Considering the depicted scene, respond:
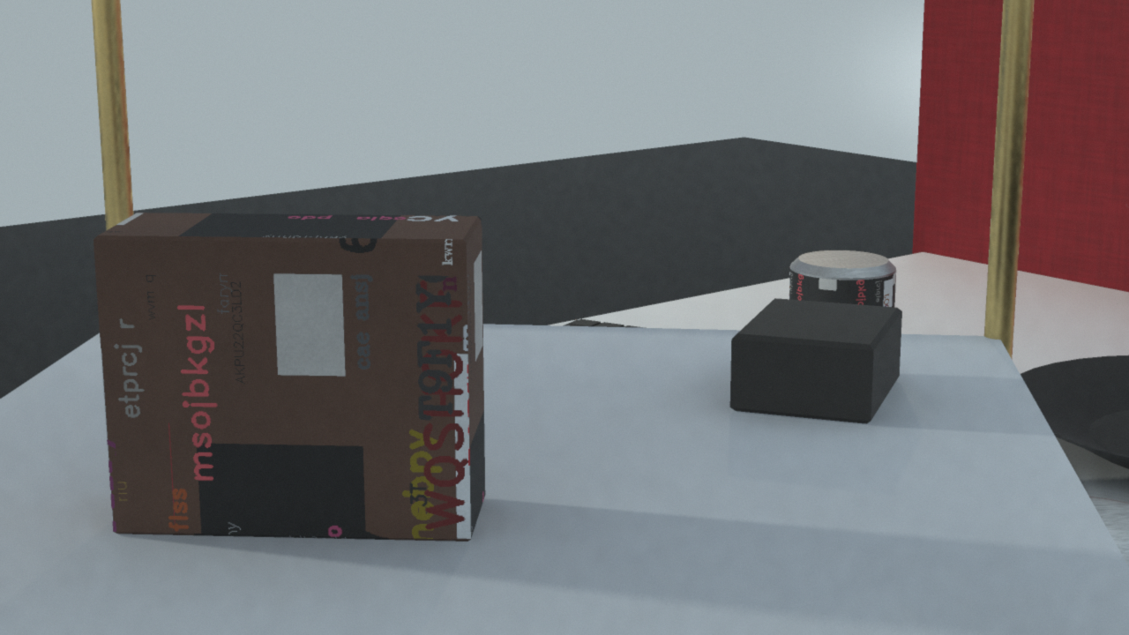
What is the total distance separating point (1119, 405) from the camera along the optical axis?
1066 millimetres

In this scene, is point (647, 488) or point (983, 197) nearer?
point (647, 488)

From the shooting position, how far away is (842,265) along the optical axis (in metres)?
0.855

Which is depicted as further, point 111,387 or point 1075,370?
point 1075,370

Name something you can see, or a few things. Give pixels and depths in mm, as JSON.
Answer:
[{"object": "box", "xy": [294, 375], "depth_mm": 381}]

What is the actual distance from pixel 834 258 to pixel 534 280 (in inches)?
146.26

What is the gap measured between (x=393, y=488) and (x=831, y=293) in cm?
49.4

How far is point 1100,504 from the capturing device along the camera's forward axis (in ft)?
2.799

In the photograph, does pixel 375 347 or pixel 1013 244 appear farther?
pixel 1013 244

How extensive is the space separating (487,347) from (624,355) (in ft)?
0.149

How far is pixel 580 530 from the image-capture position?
15.58 inches

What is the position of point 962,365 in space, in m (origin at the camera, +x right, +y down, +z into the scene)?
(0.124, 0.015, 0.535)

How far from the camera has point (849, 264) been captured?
0.857m

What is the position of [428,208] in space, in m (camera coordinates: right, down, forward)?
(-0.446, -0.357, 5.639)

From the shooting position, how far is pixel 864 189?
600.1 centimetres

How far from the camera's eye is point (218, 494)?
389 mm

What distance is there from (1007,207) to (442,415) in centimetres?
25.0

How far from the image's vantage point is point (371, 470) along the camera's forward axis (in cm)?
38.6
